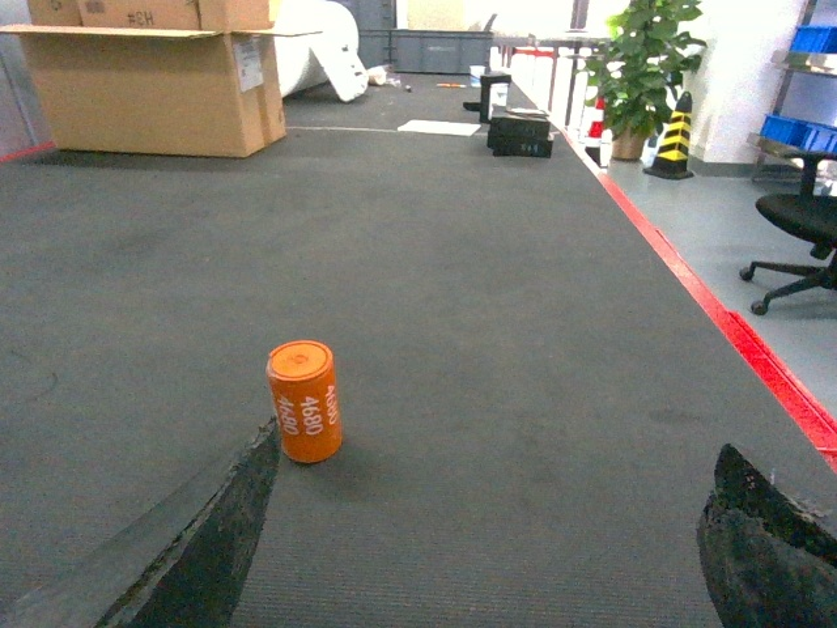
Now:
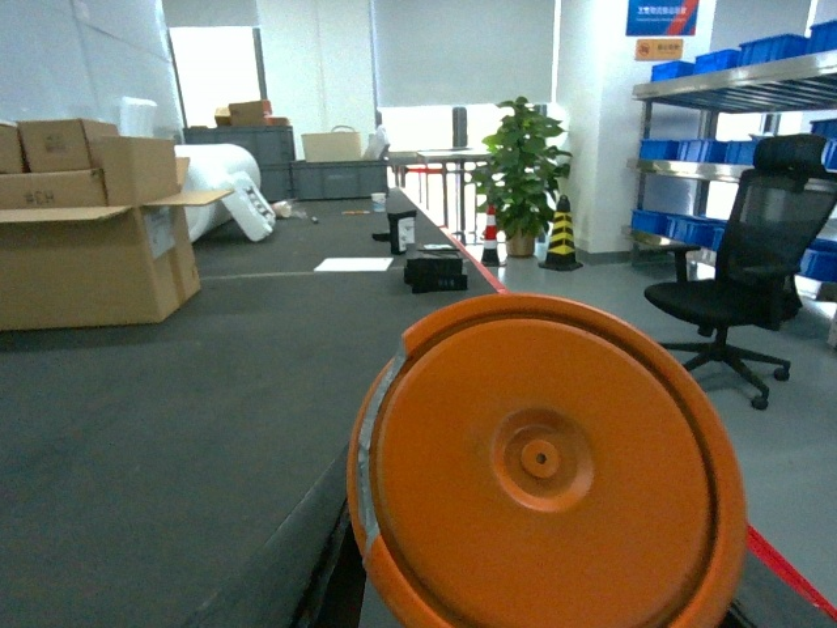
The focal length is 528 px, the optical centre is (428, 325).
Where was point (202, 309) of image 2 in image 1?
[284, 150]
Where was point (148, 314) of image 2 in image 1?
[234, 148]
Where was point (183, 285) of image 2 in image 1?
[269, 126]
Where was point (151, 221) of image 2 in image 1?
[241, 52]
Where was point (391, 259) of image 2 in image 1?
[478, 126]
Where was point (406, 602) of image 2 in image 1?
moved
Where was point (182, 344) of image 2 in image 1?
[262, 175]
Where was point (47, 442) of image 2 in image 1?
[137, 233]
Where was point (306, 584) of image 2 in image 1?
on the gripper
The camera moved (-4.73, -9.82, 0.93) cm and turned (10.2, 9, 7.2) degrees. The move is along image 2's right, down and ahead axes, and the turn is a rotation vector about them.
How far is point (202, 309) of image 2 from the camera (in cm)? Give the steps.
In image 1: (284, 150)
Lens distortion: small
With the camera's turn undone = (284, 150) rotated by (-10.2, -9, -7.2) degrees = (182, 267)
Disparity in y = 267 - 309 = -42 px
Pixels from centre = 267 - 325 = -58 px
Depth = (focal length · move down - pixels from centre · move ahead) / disparity = (528 · (-9.82) - (-58) · 0.93) / (-42) = (-5184.96 - (-53.94)) / (-42) = -5131.02 / (-42) = 122.2 cm
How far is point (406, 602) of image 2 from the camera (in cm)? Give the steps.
In image 1: it moved, so can't triangulate
Depth by eye ≈ 6.5 cm
